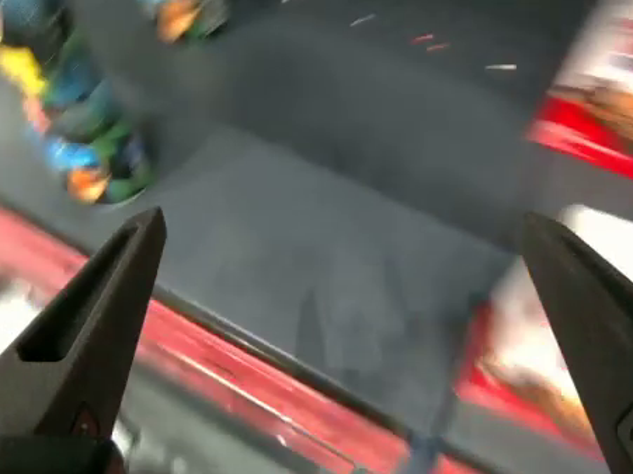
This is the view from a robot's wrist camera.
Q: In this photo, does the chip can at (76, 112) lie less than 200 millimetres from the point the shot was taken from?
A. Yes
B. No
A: B
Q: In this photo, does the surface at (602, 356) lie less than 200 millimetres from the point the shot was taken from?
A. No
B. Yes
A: B
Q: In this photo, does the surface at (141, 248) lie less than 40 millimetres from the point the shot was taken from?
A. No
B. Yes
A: A
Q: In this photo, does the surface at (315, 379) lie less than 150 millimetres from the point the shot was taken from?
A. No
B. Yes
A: A
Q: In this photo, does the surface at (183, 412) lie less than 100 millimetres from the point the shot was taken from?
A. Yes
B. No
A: B
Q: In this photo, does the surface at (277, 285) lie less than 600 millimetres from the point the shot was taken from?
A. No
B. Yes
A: B
